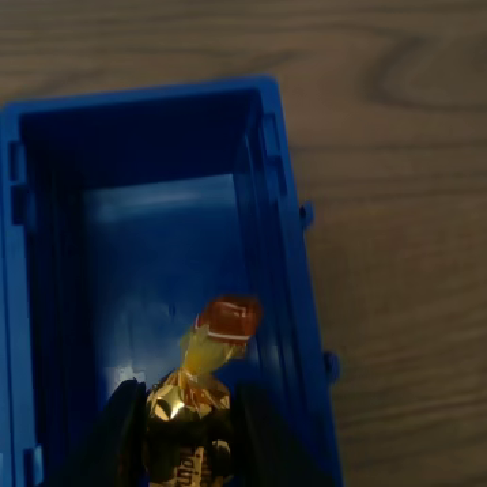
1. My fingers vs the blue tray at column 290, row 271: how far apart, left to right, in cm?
2.9cm right
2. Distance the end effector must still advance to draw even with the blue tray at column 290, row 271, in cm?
Approximately 5.2cm
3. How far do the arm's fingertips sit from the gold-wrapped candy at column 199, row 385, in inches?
Approximately 0.4in
